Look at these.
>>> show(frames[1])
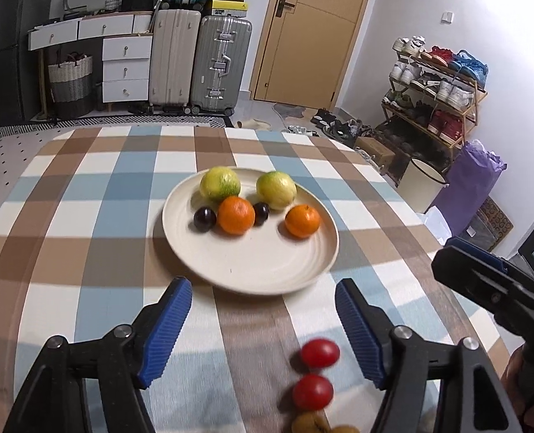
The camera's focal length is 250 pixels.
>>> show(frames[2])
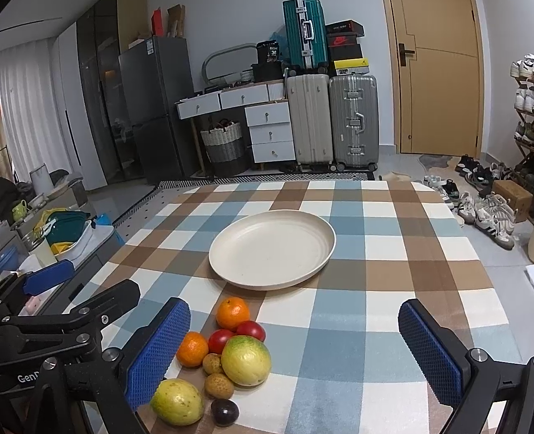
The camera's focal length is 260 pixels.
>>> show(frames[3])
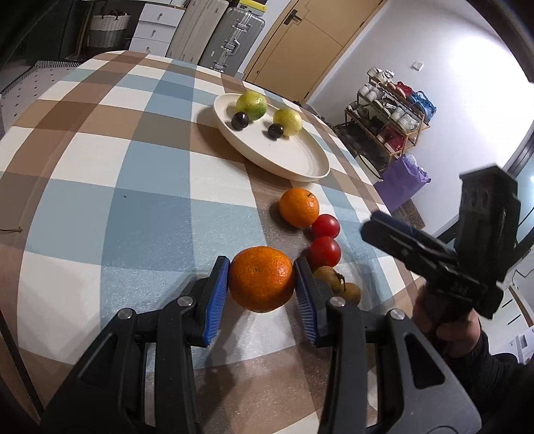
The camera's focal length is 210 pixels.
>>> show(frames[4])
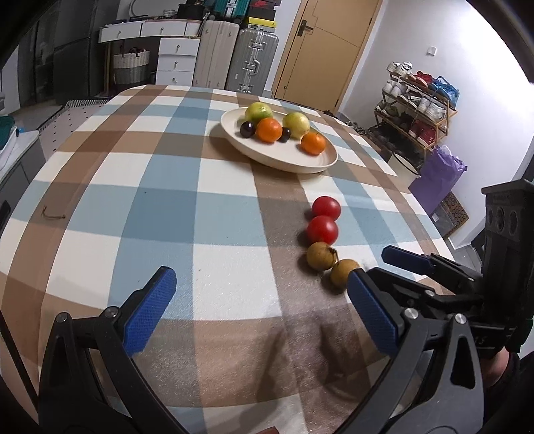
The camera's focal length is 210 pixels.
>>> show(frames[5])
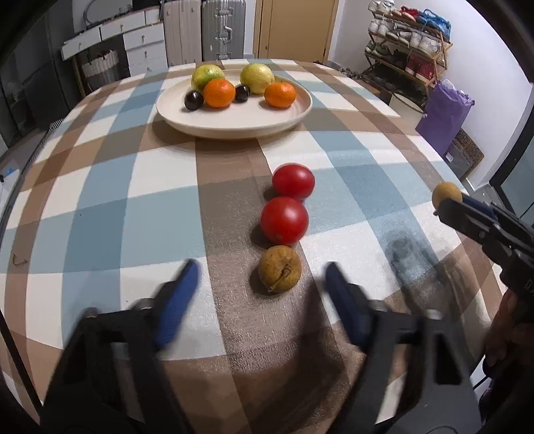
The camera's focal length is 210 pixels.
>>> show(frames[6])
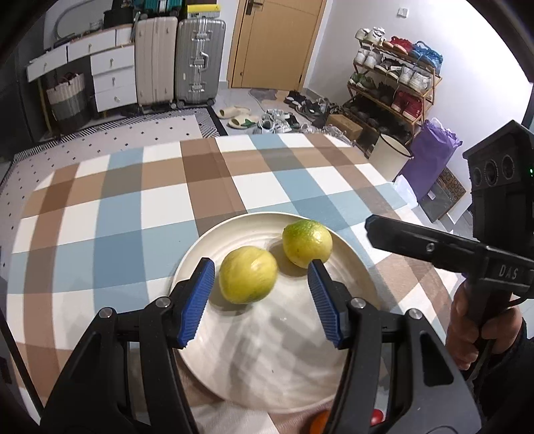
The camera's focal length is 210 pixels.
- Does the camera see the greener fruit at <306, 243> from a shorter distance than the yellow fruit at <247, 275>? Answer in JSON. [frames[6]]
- {"value": false}
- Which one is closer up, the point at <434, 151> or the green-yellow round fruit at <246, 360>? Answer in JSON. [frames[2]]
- {"value": "green-yellow round fruit at <246, 360>"}
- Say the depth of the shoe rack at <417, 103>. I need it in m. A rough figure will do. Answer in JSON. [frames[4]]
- {"value_m": 1.3}
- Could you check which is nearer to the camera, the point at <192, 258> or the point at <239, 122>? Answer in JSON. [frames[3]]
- {"value": "point at <192, 258>"}
